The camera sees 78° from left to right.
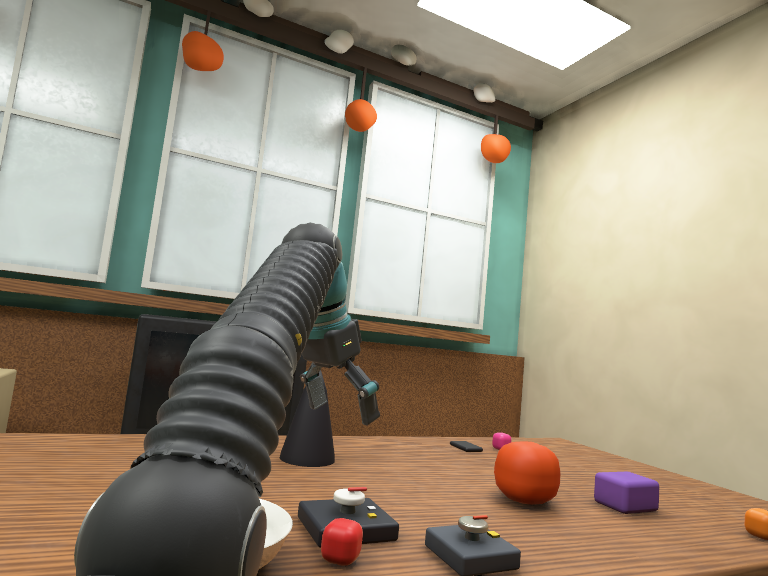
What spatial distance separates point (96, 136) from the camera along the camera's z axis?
2498mm

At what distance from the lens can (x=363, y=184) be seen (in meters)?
3.108

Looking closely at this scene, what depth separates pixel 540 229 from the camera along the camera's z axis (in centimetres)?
369.5

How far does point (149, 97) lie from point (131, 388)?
1659mm

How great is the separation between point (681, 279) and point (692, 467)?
98.9 centimetres

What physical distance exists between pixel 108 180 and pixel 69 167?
18.1 cm

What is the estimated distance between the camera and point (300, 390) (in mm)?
2415

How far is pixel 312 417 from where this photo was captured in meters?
1.208

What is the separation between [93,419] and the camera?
2.436 metres

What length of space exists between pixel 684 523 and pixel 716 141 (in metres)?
2.306

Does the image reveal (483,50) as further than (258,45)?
Yes

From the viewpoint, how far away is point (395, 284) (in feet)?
10.512

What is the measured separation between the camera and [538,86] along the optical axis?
3408 mm

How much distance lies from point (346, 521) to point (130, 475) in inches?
19.73

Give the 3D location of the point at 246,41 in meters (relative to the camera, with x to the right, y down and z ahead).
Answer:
(-0.817, -1.466, 2.831)

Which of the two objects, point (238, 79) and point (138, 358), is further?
point (238, 79)

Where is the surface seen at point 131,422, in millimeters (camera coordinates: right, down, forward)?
(-1107, 590, 2088)

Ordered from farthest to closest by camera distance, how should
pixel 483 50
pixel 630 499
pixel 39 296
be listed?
pixel 483 50
pixel 39 296
pixel 630 499

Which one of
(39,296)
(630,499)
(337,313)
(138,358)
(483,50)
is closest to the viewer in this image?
(337,313)

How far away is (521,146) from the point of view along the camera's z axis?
3.872 meters

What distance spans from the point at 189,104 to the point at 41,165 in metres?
0.812

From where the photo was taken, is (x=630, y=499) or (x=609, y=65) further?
(x=609, y=65)

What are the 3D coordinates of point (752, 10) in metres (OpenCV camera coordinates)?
(1.926, -1.451, 2.489)
